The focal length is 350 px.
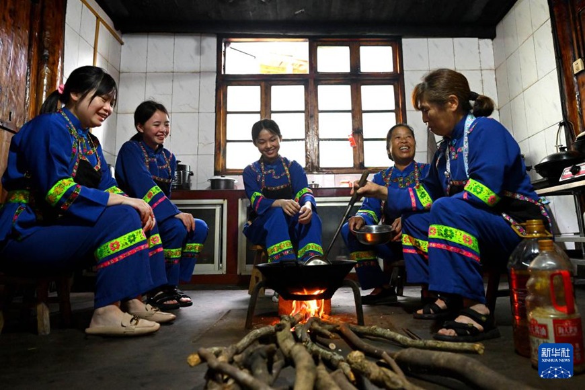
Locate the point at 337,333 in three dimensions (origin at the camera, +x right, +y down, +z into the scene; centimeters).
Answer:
(18, 54, 137)

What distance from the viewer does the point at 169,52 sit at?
173 inches

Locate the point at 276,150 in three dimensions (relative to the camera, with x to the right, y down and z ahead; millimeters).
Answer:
(-122, -339, 2721)

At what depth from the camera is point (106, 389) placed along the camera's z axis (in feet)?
2.95

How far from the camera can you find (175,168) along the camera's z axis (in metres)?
2.54

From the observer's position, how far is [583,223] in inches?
111

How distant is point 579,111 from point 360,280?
2541 millimetres

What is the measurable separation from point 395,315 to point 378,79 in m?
3.38

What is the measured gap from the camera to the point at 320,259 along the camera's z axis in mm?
1776

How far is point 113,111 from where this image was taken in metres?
4.15

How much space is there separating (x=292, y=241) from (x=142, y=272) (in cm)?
113

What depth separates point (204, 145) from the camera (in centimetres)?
426

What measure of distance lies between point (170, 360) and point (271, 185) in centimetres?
172

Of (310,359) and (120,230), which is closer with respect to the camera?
(310,359)

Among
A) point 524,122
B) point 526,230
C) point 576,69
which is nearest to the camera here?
point 526,230

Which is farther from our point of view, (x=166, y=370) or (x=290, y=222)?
(x=290, y=222)

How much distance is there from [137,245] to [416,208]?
53.7 inches

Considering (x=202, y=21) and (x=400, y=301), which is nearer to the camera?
(x=400, y=301)

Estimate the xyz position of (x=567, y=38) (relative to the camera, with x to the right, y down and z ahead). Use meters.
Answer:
(2.48, -1.41, 3.18)

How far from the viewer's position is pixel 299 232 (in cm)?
237

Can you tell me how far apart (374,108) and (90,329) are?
3.89 metres

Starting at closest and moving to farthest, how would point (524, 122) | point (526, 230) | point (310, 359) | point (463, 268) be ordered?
point (310, 359), point (526, 230), point (463, 268), point (524, 122)

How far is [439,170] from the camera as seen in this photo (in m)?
1.80
